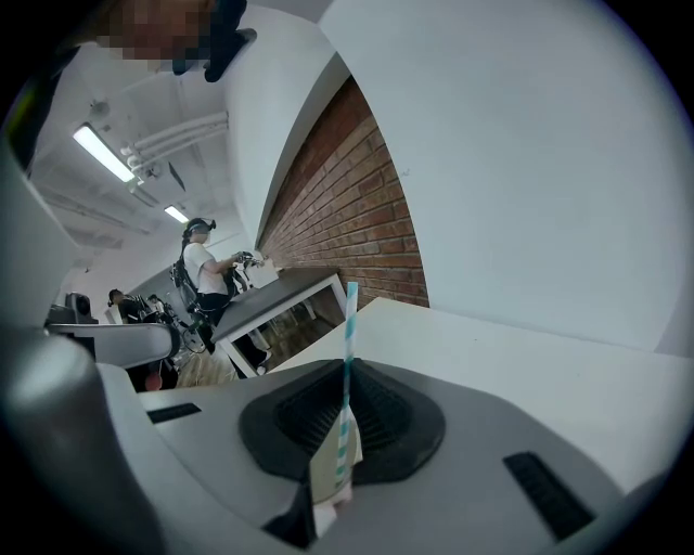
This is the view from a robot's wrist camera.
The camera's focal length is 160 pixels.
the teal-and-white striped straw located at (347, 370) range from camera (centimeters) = 10.0
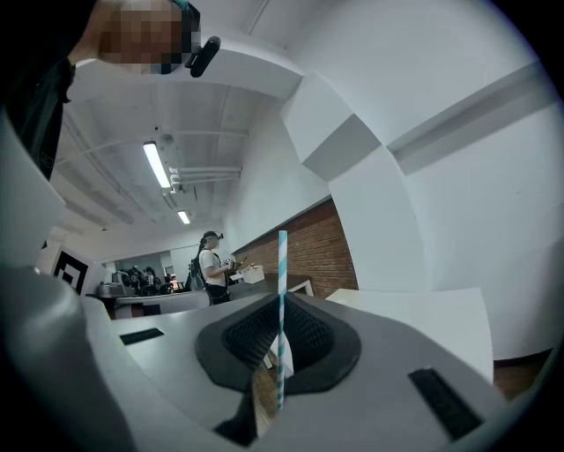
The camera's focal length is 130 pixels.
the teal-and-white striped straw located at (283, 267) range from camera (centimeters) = 10.5
